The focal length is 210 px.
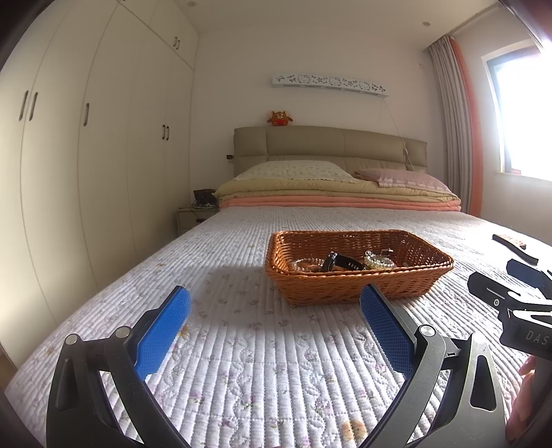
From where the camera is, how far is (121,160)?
3.187ft

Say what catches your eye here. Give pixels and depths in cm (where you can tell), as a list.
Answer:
- brown wicker basket [348, 289]: 25.0 cm
- black watch [339, 262]: 31.6 cm
- clear bead bracelet [377, 262]

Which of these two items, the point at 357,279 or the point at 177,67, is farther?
the point at 177,67

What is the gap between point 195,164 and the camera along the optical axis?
6.315 feet

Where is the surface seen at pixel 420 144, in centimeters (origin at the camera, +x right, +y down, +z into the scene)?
(143.7, -83.7, 164.2)

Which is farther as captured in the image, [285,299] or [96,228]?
[96,228]

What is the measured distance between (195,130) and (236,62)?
0.842 m

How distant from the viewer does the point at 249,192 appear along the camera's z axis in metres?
1.209

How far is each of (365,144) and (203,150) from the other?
4.959ft

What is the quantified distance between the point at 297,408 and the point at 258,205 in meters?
1.107

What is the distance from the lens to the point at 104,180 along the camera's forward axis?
85.2cm

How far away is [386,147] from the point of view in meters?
1.663

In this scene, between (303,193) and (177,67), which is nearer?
(303,193)

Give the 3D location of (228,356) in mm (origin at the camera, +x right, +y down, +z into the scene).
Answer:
(-48, 129, 183)

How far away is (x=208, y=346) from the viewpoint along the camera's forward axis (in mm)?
193

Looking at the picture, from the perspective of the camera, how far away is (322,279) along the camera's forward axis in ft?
0.757

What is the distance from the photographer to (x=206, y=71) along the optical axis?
1684 mm

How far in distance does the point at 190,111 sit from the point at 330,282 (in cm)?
220.8
